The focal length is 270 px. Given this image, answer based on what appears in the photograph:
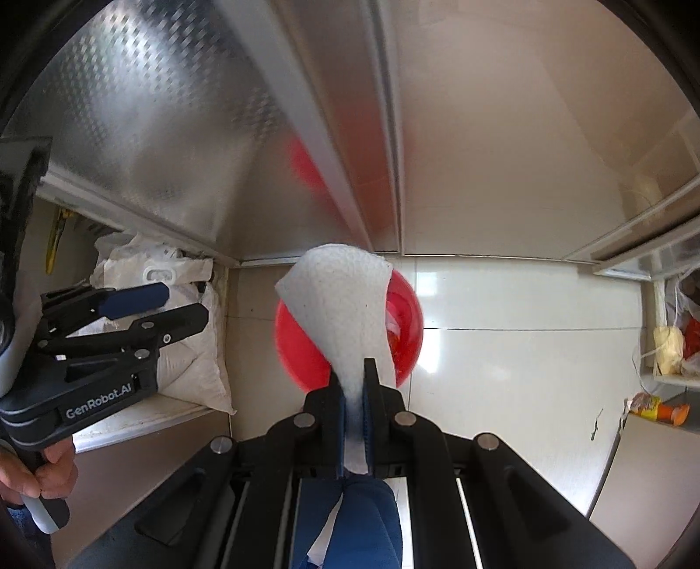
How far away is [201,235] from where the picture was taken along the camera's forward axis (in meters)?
0.401

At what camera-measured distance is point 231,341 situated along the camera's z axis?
0.644m

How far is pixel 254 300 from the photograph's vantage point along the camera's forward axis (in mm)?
644

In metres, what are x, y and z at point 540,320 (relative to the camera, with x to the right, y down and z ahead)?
(0.440, 0.050, 0.510)

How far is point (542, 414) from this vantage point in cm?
47.9

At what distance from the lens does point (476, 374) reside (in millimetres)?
525

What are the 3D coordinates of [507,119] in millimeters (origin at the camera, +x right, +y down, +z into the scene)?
(117, -135, 143)

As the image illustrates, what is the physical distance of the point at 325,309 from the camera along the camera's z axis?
112 millimetres

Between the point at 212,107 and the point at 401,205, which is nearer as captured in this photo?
the point at 212,107

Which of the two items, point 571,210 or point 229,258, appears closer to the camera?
point 571,210

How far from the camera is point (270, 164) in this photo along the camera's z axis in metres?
0.226

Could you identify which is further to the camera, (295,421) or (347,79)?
(347,79)

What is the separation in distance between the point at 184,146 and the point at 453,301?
21.56 inches

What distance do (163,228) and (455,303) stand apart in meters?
0.582

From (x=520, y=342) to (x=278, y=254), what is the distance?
0.566 meters

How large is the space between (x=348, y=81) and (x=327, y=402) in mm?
180

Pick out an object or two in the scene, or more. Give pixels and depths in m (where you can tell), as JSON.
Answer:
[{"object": "white paper towel", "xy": [346, 315], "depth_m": 0.115}, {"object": "red bin", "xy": [407, 324]}]

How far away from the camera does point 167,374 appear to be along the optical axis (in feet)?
1.482
